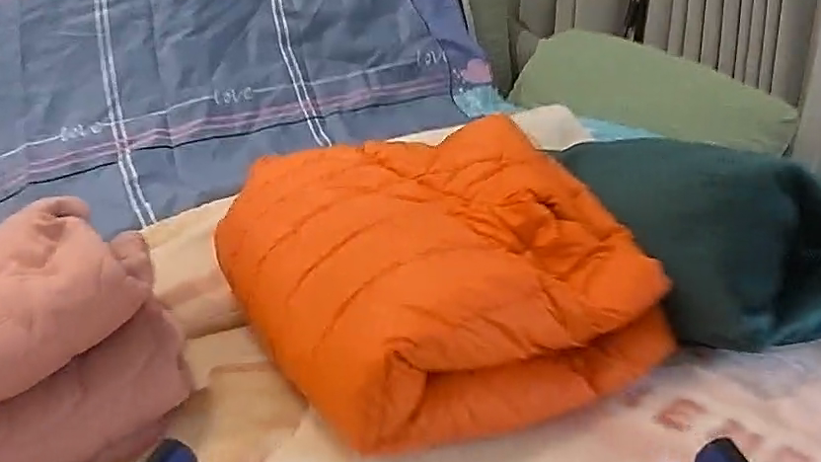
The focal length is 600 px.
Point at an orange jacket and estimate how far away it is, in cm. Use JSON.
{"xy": [455, 291], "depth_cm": 29.2}
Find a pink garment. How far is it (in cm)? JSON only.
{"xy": [38, 358], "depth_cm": 25.7}
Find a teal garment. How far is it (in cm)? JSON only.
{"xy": [740, 229], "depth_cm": 32.0}
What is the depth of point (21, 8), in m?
0.737
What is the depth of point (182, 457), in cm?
10.0
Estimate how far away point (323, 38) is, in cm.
98.2
